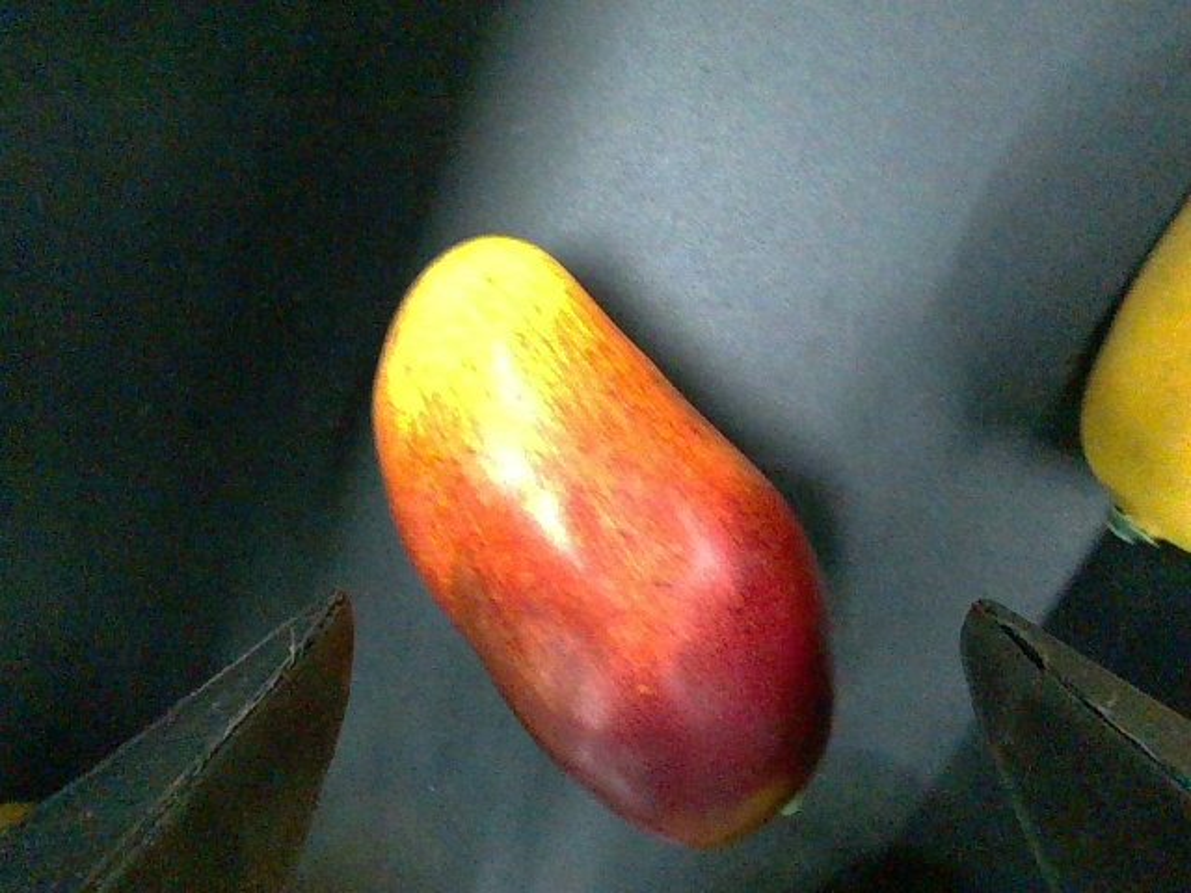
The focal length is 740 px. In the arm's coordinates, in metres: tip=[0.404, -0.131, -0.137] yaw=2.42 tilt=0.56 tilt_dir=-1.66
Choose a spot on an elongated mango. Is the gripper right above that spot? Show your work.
Elongated mango: pixel (622, 568)
Where the gripper would land: (676, 599)
Offset right in the picture ≈ -0.008 m
Offset up in the picture ≈ 0.004 m
Picture right, in the arm's axes = (cos(yaw), sin(yaw)) = (cos(2.42), sin(2.42)) = (-0.751, 0.661)
Picture up, in the arm's axes = (-sin(yaw), cos(yaw)) = (-0.661, -0.751)
Move = offset right × picture right + offset up × picture up = -0.008 × (-0.751, 0.661) + 0.004 × (-0.661, -0.751) = (0.003, -0.008) m
Target = tip + move = (0.404, -0.131) + (0.003, -0.008) = (0.407, -0.139) m
Length of the move = √(0.003² + (-0.008)²) = 0.009 m
Lined up (within 0.02 m)? 0.009 < 0.02, so yes
